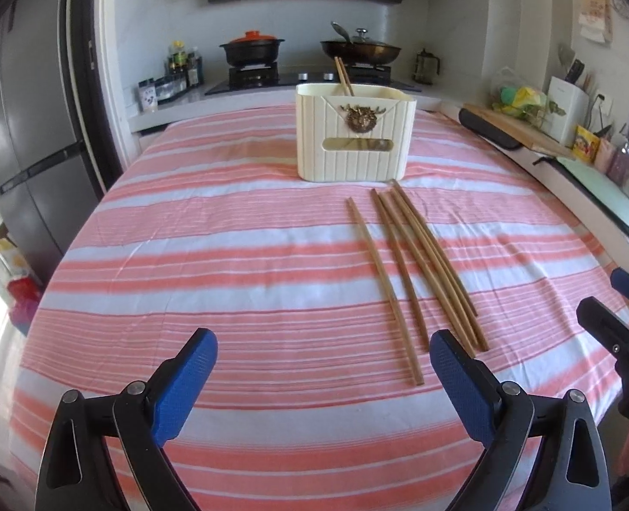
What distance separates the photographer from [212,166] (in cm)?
40.9

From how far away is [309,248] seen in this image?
27.2 centimetres

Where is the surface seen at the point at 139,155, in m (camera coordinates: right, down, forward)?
(-0.583, -0.333, 0.708)

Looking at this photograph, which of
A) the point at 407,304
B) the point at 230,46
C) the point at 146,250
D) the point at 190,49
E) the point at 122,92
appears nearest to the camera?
the point at 407,304

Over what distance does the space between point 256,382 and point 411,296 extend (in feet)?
0.482

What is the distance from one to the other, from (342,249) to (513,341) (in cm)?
19.2

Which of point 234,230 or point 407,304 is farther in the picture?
point 234,230

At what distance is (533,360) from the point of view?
0.164m

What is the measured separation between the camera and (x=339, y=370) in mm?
178

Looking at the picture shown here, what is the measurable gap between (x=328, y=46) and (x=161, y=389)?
1.103 metres

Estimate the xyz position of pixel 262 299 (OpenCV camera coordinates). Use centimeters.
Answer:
(-4.5, 3.7, 22.5)

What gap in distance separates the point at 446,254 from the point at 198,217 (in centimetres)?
29.6

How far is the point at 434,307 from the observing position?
8.50 inches

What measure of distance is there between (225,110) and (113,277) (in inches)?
24.81

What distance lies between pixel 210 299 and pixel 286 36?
1294mm

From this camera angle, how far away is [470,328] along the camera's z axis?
0.638 ft

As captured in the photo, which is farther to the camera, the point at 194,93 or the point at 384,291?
the point at 194,93

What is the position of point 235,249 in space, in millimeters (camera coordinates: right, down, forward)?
(-82, -7, 270)

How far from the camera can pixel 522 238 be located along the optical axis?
11.17 inches

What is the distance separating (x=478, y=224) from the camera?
30.6 cm

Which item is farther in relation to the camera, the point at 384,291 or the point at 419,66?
the point at 419,66

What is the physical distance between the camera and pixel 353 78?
0.826 meters

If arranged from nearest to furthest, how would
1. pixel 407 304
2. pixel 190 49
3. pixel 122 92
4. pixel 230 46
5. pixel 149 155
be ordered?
1. pixel 407 304
2. pixel 149 155
3. pixel 122 92
4. pixel 230 46
5. pixel 190 49
